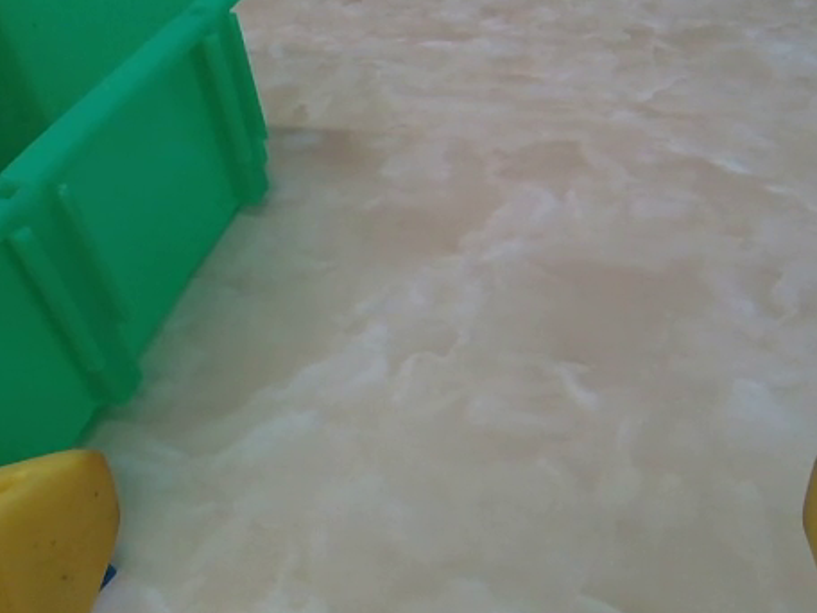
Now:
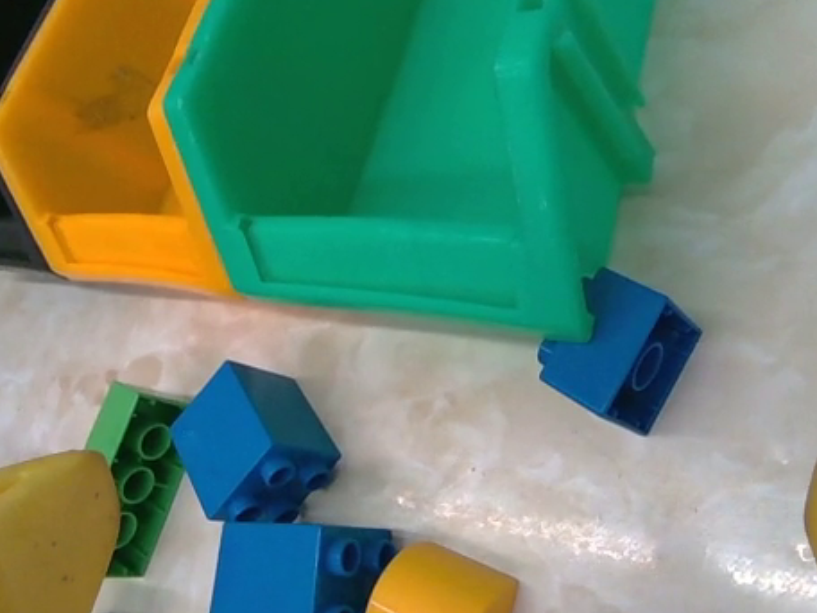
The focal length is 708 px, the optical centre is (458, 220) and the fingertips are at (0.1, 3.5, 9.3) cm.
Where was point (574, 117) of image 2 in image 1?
[40, 316]
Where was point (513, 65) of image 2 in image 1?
out of view
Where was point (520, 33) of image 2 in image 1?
out of view
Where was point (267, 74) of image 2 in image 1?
out of view
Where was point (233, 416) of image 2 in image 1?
out of view
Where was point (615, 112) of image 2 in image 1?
[77, 318]
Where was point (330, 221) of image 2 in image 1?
out of view
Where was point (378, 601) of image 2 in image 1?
out of view
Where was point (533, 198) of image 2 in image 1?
out of view
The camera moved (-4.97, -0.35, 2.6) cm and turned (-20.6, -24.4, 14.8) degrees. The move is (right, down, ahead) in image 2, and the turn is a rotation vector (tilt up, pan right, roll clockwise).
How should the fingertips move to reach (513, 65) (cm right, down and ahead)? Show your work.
Same point in image 1: out of view, so can't triangulate
Depth by eye ≈ 14.0 cm
Right of the camera = (x − centre x) × depth ÷ focal length = (513 − 458) × 14.0 ÷ 708 = 1.1 cm
Down from the camera = (y − centre y) × depth ÷ focal length = (65 − 220) × 14.0 ÷ 708 = -3.1 cm
Offset = (right, down, depth) − fingertips = (1.1, -3.1, 14.0) − (0.1, 3.5, 9.3) = (1.0, -6.6, 4.7) cm
Between the fingers? no
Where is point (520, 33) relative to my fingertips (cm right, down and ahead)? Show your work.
Same point in image 1: out of view, so can't triangulate
Depth by eye ≈ 14.3 cm
Right of the camera = (x − centre x) × depth ÷ focal length = (520 − 458) × 14.3 ÷ 708 = 1.3 cm
Down from the camera = (y − centre y) × depth ÷ focal length = (33 − 220) × 14.3 ÷ 708 = -3.8 cm
Offset = (right, down, depth) − fingertips = (1.3, -3.8, 14.3) − (0.1, 3.5, 9.3) = (1.2, -7.3, 5.0) cm
Between the fingers? no
